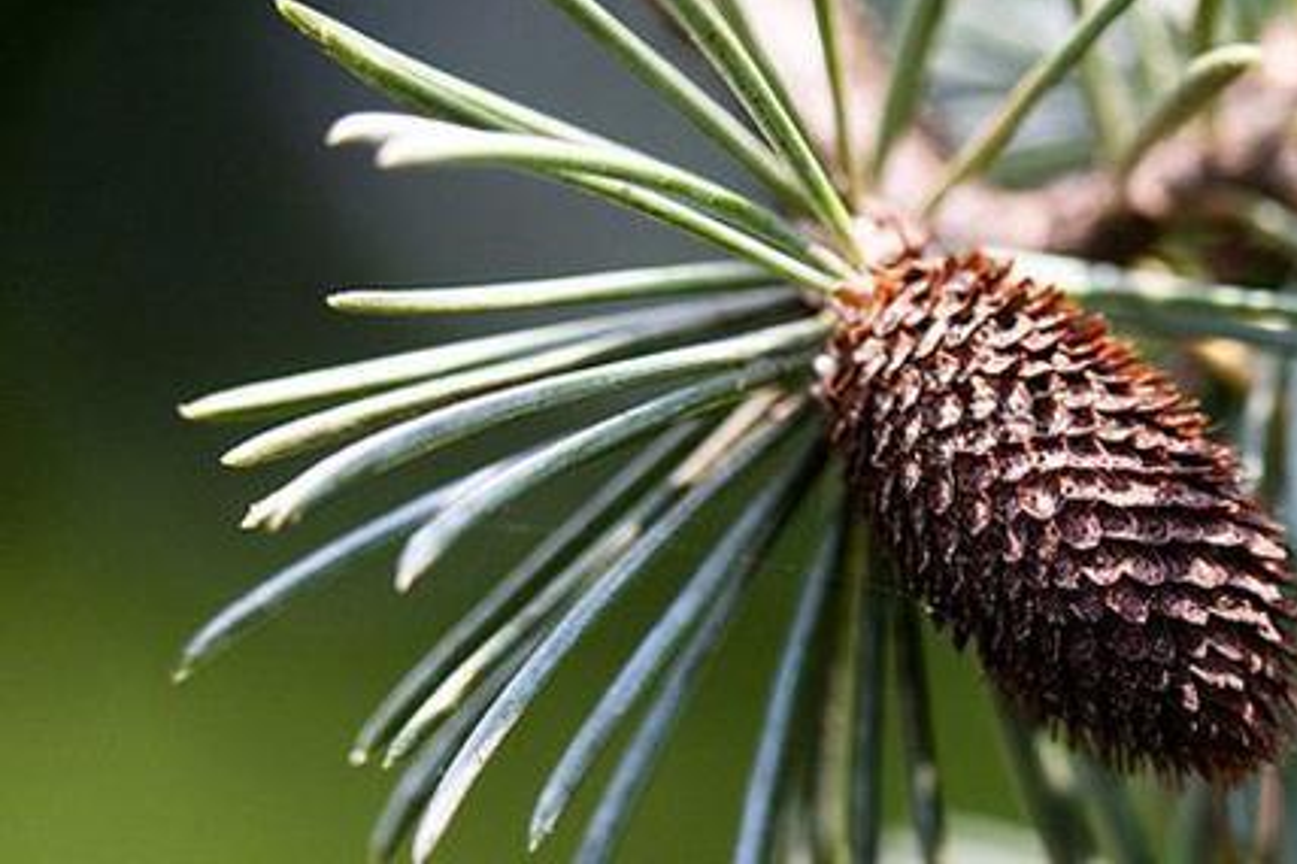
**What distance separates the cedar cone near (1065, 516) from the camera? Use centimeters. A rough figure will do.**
Somewhere near 13 centimeters.

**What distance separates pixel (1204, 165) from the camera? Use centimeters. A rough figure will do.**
Somewhere near 16 centimeters.

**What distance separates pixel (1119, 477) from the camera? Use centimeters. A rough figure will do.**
Somewhere near 13 centimeters.

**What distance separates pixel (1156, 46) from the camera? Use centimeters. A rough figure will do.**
Somewhere near 17 centimeters.

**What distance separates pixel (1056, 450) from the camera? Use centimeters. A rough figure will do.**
Somewhere near 13 centimeters.

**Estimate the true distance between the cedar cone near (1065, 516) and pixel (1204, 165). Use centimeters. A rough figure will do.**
approx 4 centimeters

